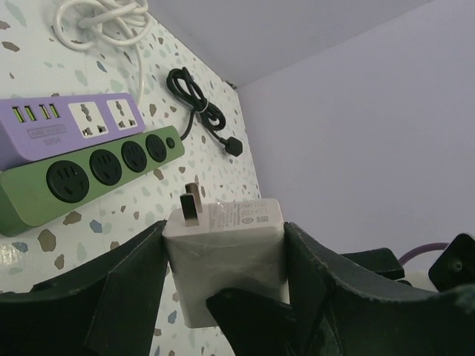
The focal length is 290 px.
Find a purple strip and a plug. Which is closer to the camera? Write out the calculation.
Purple strip: pixel (67, 122), depth ≈ 25.2 cm
Plug: pixel (230, 252), depth ≈ 12.7 cm
Compare the depths: 12.7 < 25.2
Closer: plug
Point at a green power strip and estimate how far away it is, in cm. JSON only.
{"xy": [89, 174], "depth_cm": 26.1}
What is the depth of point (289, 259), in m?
0.134
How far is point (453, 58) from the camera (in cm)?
65.5
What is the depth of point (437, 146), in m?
0.651
